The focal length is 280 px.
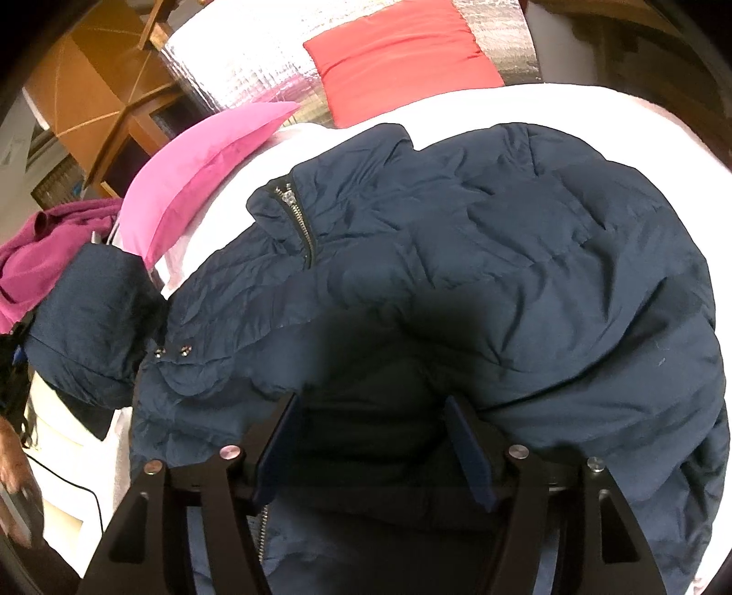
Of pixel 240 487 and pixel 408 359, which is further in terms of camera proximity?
pixel 408 359

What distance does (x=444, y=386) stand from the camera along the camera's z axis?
0.121m

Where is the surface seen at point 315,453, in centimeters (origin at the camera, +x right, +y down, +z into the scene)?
(-2.7, 6.5, 12.7)

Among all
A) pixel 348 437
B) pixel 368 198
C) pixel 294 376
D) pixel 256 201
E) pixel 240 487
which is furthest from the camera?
pixel 256 201

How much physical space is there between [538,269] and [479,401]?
2.65 inches

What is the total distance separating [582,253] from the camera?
10.3 centimetres

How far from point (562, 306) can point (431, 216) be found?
0.324ft

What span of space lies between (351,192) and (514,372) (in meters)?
0.184

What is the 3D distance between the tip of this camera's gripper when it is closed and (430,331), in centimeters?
4.2

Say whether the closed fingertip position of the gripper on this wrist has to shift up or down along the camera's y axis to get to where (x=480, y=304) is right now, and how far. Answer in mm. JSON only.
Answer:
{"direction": "up", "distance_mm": 44}

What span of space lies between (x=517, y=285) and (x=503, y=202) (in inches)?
2.29

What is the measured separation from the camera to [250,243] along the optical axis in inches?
11.17

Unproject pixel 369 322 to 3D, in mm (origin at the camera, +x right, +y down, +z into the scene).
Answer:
(-1, 1, 150)

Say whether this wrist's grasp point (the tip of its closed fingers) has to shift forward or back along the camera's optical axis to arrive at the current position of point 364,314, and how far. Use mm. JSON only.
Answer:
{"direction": "forward", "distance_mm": 24}

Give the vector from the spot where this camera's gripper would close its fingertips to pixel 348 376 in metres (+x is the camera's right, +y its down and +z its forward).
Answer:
(-0.012, -0.009, 0.011)

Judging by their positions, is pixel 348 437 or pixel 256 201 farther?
pixel 256 201

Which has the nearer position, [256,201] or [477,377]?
[477,377]

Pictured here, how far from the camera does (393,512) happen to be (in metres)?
0.103

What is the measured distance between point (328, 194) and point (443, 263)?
13.1cm

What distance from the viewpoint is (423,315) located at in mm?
136

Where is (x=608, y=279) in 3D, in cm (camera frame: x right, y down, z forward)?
(10.3, -1.8, 9.0)

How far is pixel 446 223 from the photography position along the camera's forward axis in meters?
0.154

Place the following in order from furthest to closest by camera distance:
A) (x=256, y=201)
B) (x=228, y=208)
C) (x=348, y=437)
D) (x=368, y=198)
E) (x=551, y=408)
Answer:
(x=228, y=208) > (x=256, y=201) > (x=368, y=198) > (x=348, y=437) > (x=551, y=408)

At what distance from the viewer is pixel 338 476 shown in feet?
0.387

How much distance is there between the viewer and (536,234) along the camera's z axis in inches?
4.73

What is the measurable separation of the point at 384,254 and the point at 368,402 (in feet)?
0.276

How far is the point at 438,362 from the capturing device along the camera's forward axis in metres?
0.126
